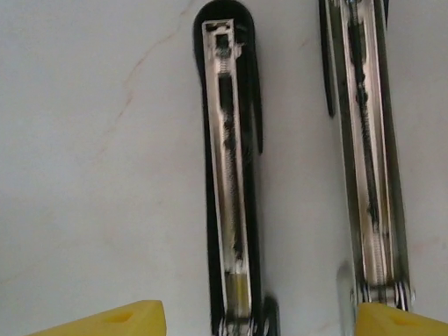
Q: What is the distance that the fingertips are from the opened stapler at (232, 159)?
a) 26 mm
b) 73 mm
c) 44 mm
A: b)
